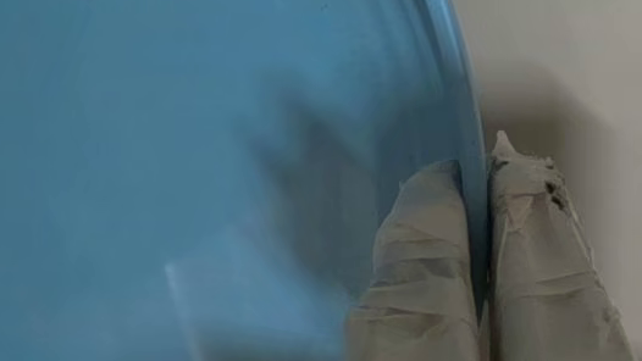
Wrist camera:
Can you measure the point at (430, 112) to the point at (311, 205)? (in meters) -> 0.035 meters
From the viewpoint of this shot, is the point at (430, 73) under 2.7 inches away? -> no
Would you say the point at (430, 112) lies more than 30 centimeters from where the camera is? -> no
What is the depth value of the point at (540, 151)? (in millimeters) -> 150 millimeters
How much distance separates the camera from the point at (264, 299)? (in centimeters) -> 17.9 centimeters
